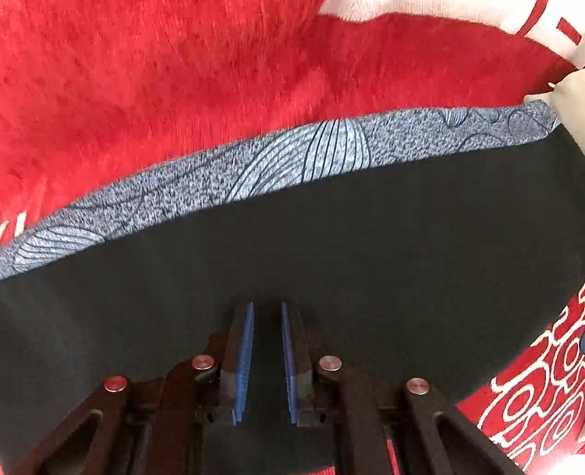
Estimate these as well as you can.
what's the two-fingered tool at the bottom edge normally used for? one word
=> Gripping
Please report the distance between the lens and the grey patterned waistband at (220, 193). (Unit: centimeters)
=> 15 cm.
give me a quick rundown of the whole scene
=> A black piece of fabric, likely a garment, with a blue-grey patterned band along its top edge lies across most of the view. Behind it is red fabric with white or cream patterns, fuzzy-looking at the top, and a bit of cream material shows at the right edge. The robot's dark jointed fingers with blue inner edges reach in from the bottom.
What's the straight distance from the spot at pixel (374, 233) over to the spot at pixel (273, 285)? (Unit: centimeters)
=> 6 cm.
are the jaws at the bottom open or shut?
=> They're partly open, with a gap between the two fingertips.
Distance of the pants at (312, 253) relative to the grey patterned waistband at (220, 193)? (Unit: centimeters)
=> 6 cm.
